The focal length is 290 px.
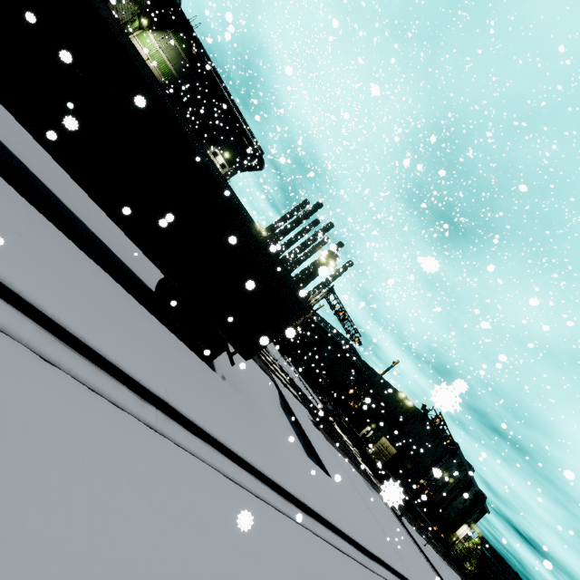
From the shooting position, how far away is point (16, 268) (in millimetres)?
3781

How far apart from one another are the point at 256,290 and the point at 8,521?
7073 millimetres

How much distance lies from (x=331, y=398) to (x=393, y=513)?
92.4ft

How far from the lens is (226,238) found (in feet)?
26.6

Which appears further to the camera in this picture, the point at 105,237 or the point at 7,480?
the point at 105,237

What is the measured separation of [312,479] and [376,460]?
33.5m

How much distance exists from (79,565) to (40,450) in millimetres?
1029

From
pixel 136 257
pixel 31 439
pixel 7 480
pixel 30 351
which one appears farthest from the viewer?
pixel 136 257

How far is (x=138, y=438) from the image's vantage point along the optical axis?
3.98 metres

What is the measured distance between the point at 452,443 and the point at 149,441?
3212cm

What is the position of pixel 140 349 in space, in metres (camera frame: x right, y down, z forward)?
(-2.69, 1.07, 5.24)

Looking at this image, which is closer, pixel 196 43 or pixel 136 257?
pixel 136 257

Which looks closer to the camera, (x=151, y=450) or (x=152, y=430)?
(x=151, y=450)

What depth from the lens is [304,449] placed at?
14.2 m

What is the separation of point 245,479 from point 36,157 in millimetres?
11439

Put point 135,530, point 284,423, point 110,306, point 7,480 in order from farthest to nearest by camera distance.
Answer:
point 284,423 > point 110,306 > point 135,530 > point 7,480

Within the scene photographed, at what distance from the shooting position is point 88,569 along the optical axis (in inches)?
93.2

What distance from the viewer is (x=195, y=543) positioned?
3.58 m

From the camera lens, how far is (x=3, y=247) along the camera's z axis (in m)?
3.86

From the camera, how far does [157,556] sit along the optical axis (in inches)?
117

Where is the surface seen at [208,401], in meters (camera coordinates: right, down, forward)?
(-1.78, 2.44, 6.36)

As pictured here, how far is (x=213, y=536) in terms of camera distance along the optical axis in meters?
3.91

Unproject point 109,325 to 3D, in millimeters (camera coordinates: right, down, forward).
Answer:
(-3017, 597, 4840)
